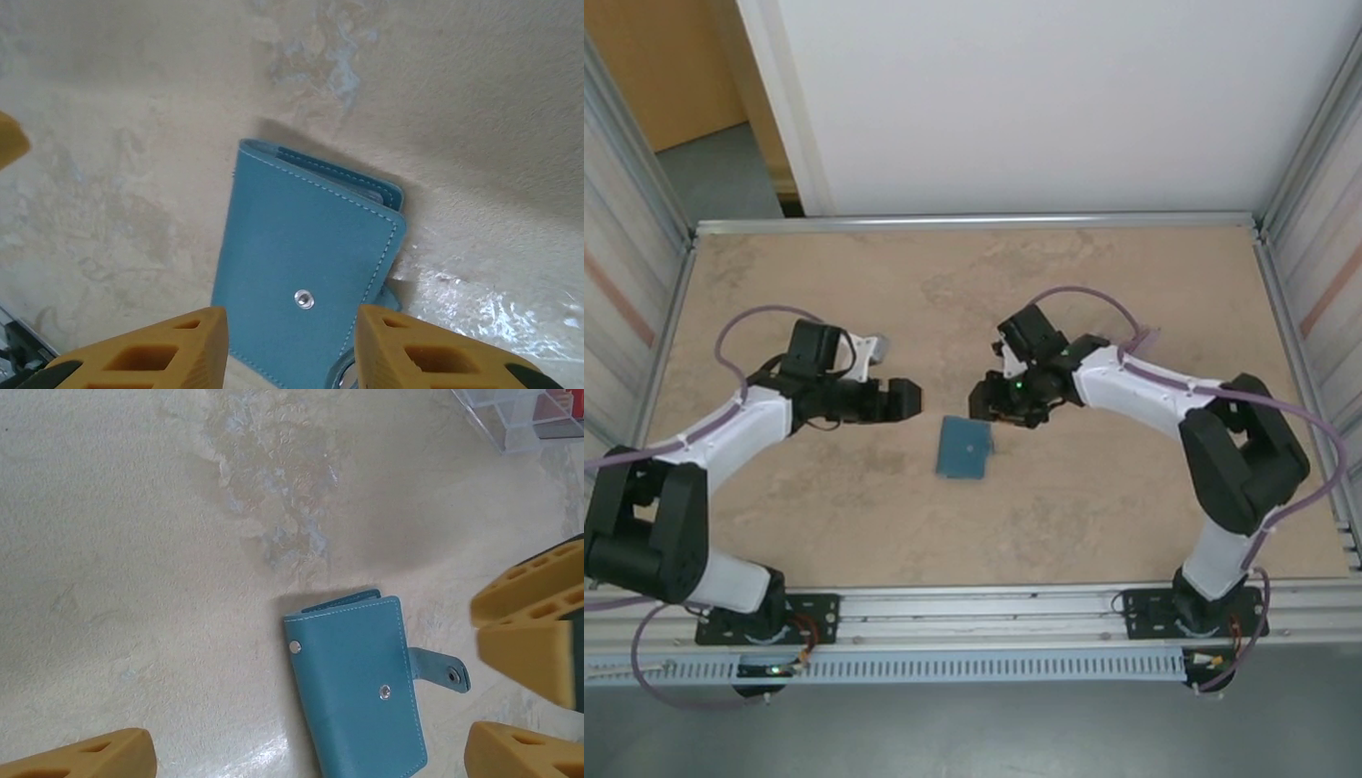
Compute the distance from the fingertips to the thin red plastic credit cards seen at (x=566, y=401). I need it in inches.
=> 14.1 inches
